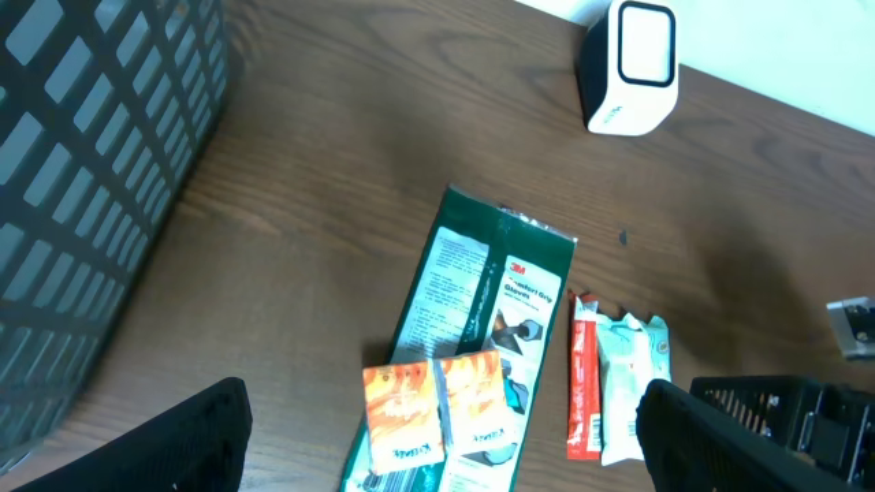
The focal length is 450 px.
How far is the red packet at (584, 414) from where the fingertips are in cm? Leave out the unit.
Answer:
35.0
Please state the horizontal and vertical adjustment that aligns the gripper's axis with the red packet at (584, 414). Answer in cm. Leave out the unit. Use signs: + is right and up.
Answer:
(12.9, -23.9)
